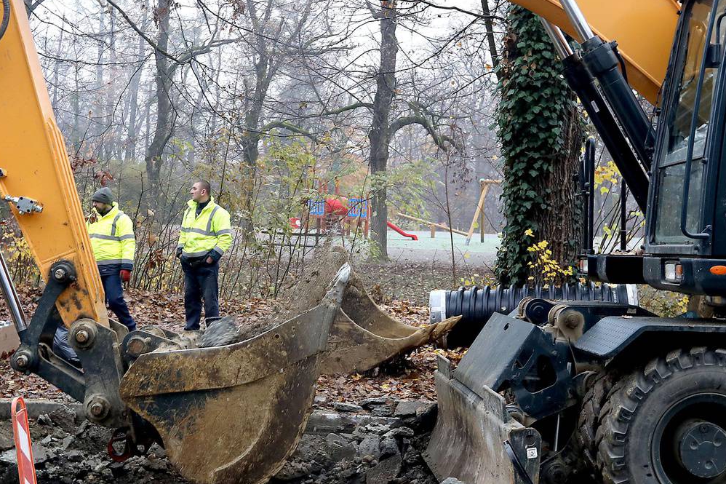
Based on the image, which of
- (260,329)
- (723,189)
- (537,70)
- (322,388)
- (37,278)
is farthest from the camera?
(37,278)

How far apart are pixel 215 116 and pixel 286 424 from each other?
34.1ft

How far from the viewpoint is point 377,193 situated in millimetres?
21598

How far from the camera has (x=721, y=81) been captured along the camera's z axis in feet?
16.6

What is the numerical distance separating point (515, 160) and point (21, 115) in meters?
6.45

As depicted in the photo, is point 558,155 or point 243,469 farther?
point 558,155

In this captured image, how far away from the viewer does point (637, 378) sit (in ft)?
16.8

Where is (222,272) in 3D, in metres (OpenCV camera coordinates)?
(-2.19, 0.47, 15.70)

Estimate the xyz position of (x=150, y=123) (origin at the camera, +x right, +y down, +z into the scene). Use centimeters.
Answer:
(-960, -536, 4512)

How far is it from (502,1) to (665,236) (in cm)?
716

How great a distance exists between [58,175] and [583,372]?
3197 mm

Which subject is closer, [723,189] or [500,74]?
[723,189]

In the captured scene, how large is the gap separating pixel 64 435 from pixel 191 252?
4.57 meters

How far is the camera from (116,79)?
46.2 metres

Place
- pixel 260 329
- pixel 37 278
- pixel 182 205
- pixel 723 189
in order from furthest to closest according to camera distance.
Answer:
pixel 182 205 → pixel 37 278 → pixel 260 329 → pixel 723 189

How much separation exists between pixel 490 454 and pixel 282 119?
18.5 meters

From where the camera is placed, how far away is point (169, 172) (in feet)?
63.2

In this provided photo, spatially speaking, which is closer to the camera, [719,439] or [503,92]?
[719,439]

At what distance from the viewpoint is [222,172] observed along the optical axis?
1553 cm

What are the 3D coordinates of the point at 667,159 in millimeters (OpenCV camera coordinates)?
(1746, -476, 5695)

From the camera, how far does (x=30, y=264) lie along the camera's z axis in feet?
50.3

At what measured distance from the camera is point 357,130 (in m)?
23.8

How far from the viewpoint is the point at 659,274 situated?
555 centimetres
